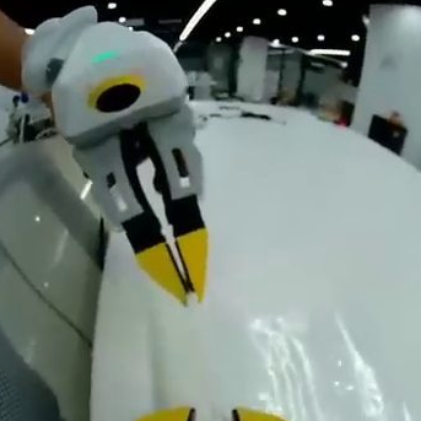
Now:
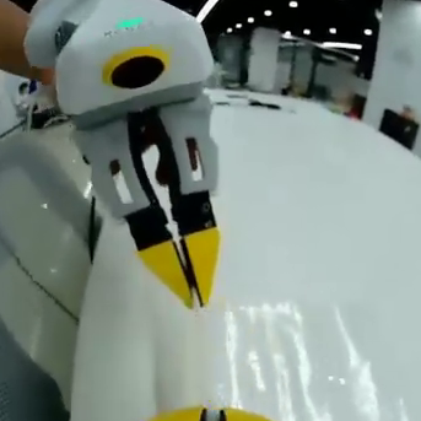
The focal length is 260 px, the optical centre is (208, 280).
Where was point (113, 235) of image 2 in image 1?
[116, 244]
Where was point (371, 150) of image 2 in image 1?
[359, 156]
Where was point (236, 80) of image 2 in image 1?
[225, 90]
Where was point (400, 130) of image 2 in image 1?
[389, 136]
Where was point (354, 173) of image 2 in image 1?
[345, 181]
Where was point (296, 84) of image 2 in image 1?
[285, 92]
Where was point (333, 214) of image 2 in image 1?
[327, 221]
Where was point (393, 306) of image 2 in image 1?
[390, 308]
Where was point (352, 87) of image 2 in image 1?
[340, 94]
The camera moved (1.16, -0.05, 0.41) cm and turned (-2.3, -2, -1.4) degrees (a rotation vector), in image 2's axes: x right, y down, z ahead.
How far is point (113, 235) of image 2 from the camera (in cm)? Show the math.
In image 1: (116, 244)
Lens distortion: too large to triangulate
Depth by eye ≈ 29.8 cm
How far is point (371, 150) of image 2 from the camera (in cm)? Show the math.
In image 1: (359, 156)
Lens distortion: too large to triangulate
Depth by eye ≈ 68.5 cm
